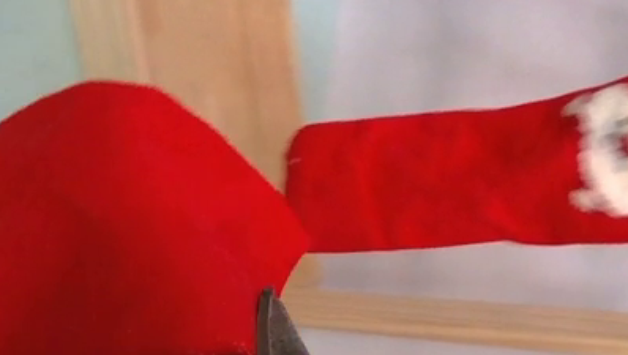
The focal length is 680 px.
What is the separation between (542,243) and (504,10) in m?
0.48

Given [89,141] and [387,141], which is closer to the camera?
[89,141]

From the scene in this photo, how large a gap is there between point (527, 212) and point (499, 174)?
23mm

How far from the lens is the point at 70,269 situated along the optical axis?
0.12 meters

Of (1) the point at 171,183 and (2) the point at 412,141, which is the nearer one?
(1) the point at 171,183

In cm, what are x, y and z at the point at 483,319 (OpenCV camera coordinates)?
(13.2, 11.2, 53.9)

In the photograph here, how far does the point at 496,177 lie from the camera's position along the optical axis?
0.35 metres

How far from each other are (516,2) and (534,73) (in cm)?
8.4

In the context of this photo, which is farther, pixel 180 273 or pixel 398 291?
pixel 398 291

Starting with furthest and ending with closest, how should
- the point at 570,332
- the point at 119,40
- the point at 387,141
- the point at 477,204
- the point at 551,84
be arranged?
1. the point at 551,84
2. the point at 570,332
3. the point at 119,40
4. the point at 387,141
5. the point at 477,204

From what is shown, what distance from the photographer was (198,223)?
0.415ft

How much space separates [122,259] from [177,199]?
0.02 metres

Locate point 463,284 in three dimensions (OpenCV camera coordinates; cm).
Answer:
(15.5, 11.4, 72.3)

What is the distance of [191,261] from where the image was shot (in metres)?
0.12

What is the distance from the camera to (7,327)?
11.6 cm

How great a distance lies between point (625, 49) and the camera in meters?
0.70

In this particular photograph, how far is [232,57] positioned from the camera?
25.88 inches

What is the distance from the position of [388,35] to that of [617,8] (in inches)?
9.52

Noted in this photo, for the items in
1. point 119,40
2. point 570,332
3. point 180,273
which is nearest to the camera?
point 180,273

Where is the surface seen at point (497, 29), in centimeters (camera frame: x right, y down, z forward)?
(19.6, -15.9, 76.9)

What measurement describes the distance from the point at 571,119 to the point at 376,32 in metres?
0.53

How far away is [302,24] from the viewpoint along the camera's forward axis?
78.9 cm

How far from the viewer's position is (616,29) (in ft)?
2.33
